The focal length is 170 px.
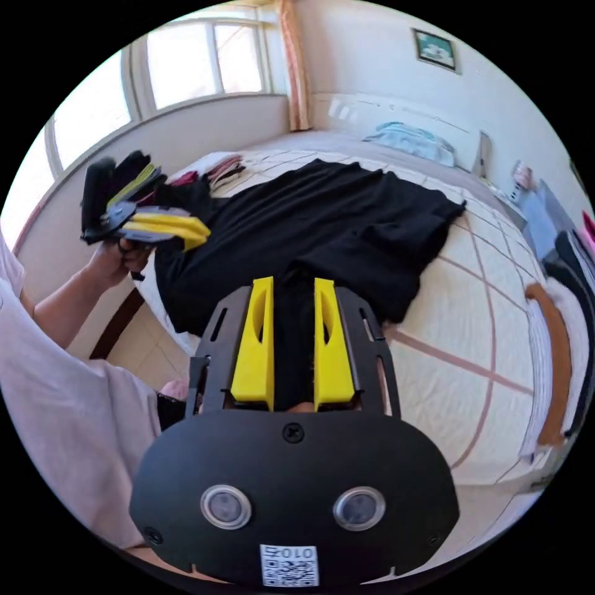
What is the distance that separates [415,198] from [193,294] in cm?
64.0

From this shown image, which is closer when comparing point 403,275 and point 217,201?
point 403,275

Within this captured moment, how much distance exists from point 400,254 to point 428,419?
0.785ft

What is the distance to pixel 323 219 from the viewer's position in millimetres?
335

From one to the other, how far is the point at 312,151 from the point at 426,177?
64.3cm

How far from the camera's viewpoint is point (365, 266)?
0.231 metres

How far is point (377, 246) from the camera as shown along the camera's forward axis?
247 mm

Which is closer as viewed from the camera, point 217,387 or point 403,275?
point 217,387

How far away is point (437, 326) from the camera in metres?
0.203

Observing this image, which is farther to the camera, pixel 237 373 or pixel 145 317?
pixel 145 317

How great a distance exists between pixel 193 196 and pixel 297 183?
0.316m

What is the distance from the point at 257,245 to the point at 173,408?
0.365m

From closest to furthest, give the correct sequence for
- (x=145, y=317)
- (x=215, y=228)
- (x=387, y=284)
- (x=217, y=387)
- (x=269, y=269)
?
1. (x=217, y=387)
2. (x=387, y=284)
3. (x=269, y=269)
4. (x=215, y=228)
5. (x=145, y=317)

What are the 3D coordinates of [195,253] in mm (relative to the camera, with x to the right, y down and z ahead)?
(-221, -108, 328)

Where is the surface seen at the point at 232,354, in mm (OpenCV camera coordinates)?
(-29, 22, 72)

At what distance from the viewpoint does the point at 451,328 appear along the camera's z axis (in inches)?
7.80

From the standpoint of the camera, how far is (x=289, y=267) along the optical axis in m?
0.262

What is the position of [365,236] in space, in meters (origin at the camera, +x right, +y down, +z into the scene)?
(0.106, -0.106, 0.252)

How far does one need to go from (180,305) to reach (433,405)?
1.394 feet

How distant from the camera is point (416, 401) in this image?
164 mm

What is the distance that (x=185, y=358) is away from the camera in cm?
90.7

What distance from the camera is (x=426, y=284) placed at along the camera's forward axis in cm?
24.2

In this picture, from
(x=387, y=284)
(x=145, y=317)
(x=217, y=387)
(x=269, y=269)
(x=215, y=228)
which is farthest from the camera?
(x=145, y=317)
